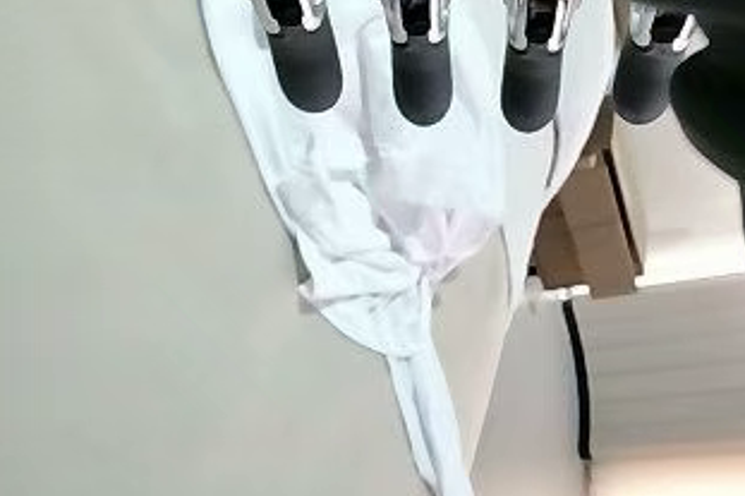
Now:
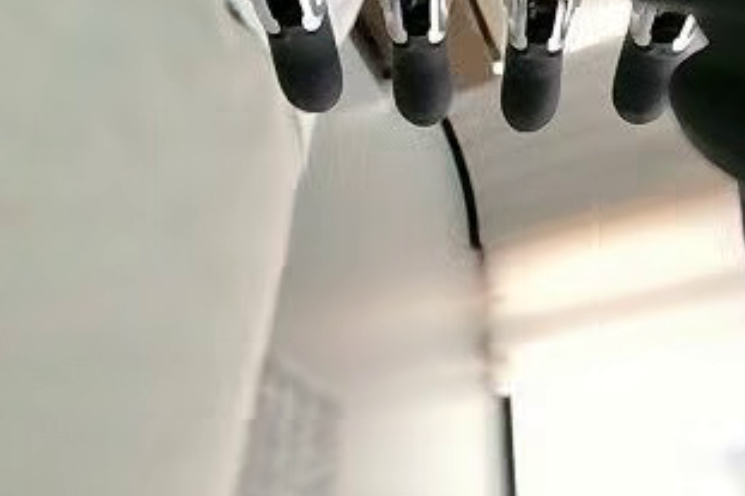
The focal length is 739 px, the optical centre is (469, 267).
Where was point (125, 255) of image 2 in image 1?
[379, 389]
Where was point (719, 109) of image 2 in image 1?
on the gripper
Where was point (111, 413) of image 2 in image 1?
out of view
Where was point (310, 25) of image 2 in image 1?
on the gripper
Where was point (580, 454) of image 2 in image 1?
out of view
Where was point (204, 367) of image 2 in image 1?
out of view
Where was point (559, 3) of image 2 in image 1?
on the gripper
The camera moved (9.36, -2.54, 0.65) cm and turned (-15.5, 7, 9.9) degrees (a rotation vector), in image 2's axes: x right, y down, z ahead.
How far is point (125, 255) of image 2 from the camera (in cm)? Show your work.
In image 1: (379, 389)
Lens distortion: small
Corrected for the turn = (379, 389) rotated by (15.5, -7, -9.9) degrees = (292, 211)
Shift in x = 292 - 125 = 167 px
Pixels from centre = 292 - 469 = -177 px
Depth = (focal length · move right - pixels from centre · move ahead) / shift = (739 · 9.36 - (-177) · 0.65) / 167 = (6917.04 - (-115.05)) / 167 = 7032.09 / 167 = 42.1 cm
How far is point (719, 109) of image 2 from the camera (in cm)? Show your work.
In image 1: it moves with the camera, so can't triangulate
Depth by eye ≈ 6.2 cm
